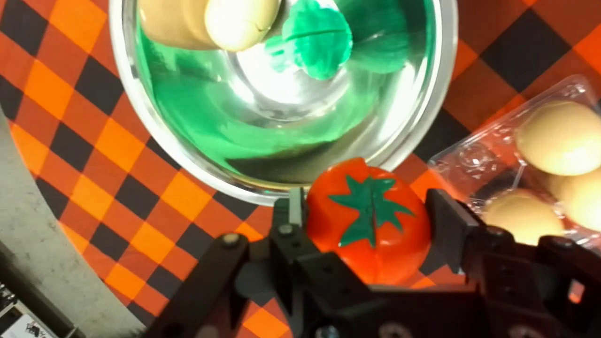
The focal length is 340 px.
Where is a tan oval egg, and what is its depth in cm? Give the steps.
Position in the image: (558, 136)
Edges: (558, 101), (558, 174)
Size in pixels = 174 - 101 = 73 px
Actual size ≈ 4.4 cm
Depth = focal length * actual size / size in pixels = 340 * 4.4 / 73 = 20.5 cm
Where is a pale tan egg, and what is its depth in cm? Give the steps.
Position in the image: (238, 19)
Edges: (206, 25), (271, 25)
Size in pixels = 271 - 206 = 65 px
Actual size ≈ 4.4 cm
Depth = focal length * actual size / size in pixels = 340 * 4.4 / 65 = 23.0 cm
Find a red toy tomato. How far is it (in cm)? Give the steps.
Position in the image: (368, 222)
Edges: (315, 181), (423, 260)
Size in pixels = sqrt((423 - 315)^2 + (260 - 181)^2) = 134 px
Actual size ≈ 5.8 cm
Depth = focal length * actual size / size in pixels = 340 * 5.8 / 134 = 14.7 cm
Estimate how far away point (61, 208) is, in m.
0.387
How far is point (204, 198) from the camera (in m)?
0.343
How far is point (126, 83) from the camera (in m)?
0.225
